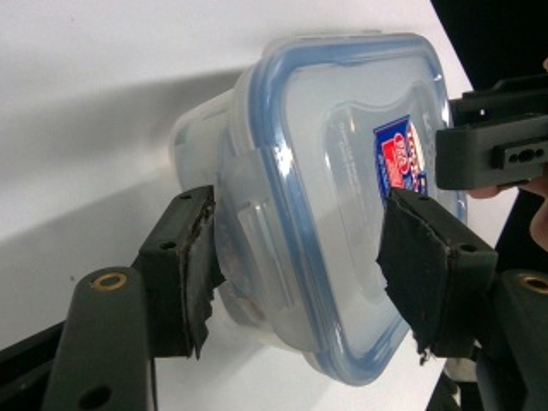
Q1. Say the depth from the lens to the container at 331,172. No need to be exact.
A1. 97 mm

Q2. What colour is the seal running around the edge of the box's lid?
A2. The seal around the lid is blue.

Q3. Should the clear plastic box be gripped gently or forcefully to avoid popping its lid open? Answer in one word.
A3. Gently

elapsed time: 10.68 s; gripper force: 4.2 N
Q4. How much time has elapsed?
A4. The elapsed time is 10.68 s.

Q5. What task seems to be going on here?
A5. The gripper seems to be grasping a lidded plastic food box.

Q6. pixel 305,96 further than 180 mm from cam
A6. no

